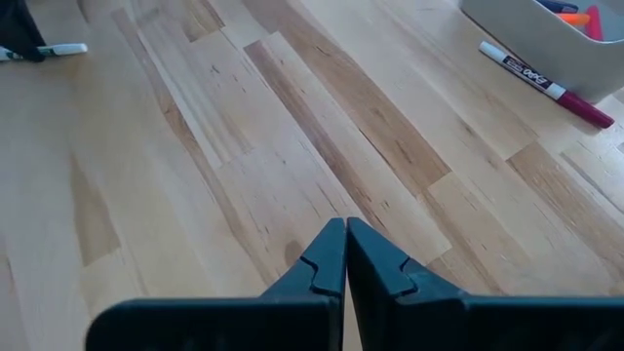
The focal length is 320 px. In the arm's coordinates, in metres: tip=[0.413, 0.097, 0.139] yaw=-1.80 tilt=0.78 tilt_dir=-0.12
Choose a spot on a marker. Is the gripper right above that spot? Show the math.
Marker: at (566, 98)
Spot straight below the gripper: (351, 276)
Gap right in the picture: about 0.203 m
Gap up in the picture: about 0.156 m
Picture right, in the arm's axes = (cos(yaw), sin(yaw)) = (cos(-1.80), sin(-1.80)) = (-0.227, -0.974)
Picture up, in the arm's axes = (-sin(yaw), cos(yaw)) = (0.974, -0.227)
Move = gap right * picture right + gap up * picture up = 0.203 * (-0.227, -0.974) + 0.156 * (0.974, -0.227) = (0.106, -0.233) m
Target = tip + move = (0.413, 0.097) + (0.106, -0.233) = (0.519, -0.136) m
Length of the move = sqrt(0.106^2 + (-0.233)^2) = 0.256 m
Lined up (within 0.02 m)? 0.256 >= 0.02, so no
